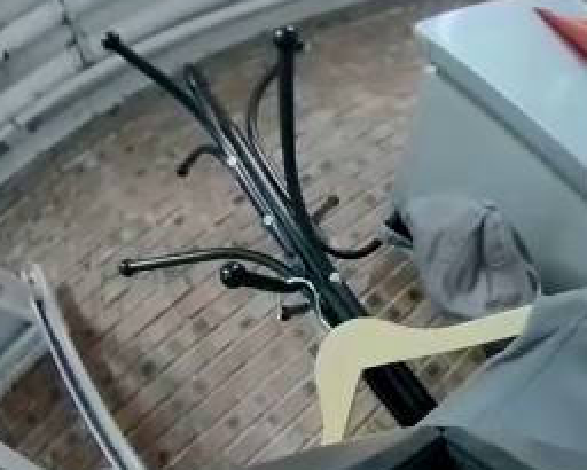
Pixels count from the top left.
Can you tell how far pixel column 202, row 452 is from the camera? 77.0 cm
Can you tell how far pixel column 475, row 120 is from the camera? 40.4 cm
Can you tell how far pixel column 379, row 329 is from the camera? 29.3 cm
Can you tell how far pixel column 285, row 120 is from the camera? 33.2 cm
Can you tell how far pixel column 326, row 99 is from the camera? 123.4 cm
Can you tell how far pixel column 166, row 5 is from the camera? 112.4 cm
